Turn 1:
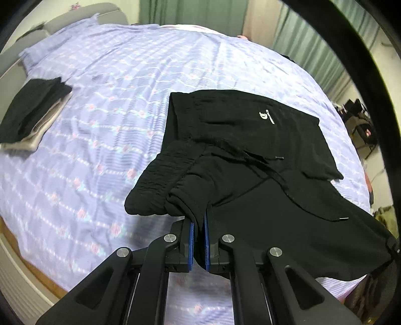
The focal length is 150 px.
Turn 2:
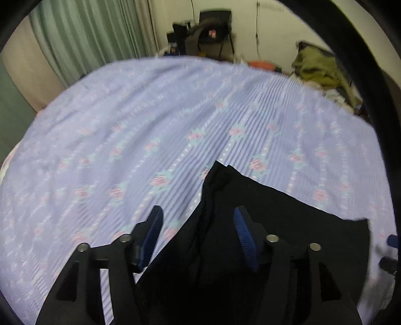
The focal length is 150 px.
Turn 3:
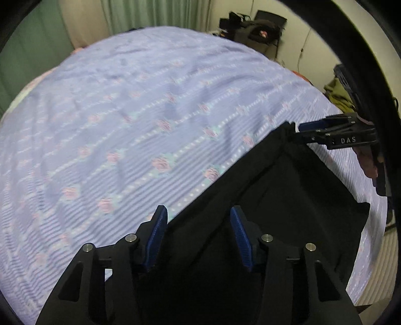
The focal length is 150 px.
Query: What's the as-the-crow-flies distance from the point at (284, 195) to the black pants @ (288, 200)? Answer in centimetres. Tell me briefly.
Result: They're about 0.9 cm apart.
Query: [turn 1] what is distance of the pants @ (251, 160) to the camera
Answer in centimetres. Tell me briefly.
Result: It's about 26.8 cm away.
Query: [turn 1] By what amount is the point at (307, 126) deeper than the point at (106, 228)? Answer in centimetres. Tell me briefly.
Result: Something like 18.3 cm.
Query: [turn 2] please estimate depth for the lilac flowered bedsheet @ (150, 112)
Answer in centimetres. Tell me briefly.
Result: Depth: 28.6 cm.
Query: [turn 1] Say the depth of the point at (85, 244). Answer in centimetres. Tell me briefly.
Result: I'd estimate 18.9 cm.
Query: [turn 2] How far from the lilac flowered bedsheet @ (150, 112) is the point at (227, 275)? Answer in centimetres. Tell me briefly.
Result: 30.2 cm
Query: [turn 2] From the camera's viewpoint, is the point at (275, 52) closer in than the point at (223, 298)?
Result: no
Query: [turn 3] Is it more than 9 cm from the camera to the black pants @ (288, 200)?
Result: yes
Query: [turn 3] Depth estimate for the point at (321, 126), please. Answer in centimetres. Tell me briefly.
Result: Around 19.2 cm.
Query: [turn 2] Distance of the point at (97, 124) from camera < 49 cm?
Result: yes
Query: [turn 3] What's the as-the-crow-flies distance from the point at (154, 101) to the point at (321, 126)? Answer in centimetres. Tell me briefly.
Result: Roughly 29.4 cm in a straight line.
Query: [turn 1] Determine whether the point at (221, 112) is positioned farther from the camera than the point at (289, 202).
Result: yes
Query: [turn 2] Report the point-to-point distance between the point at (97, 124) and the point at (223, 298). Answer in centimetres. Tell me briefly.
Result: Roughly 38.8 cm.
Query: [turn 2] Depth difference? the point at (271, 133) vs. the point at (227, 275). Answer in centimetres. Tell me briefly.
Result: 10.8 cm farther.
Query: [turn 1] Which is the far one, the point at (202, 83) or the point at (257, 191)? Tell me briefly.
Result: It would be the point at (202, 83).
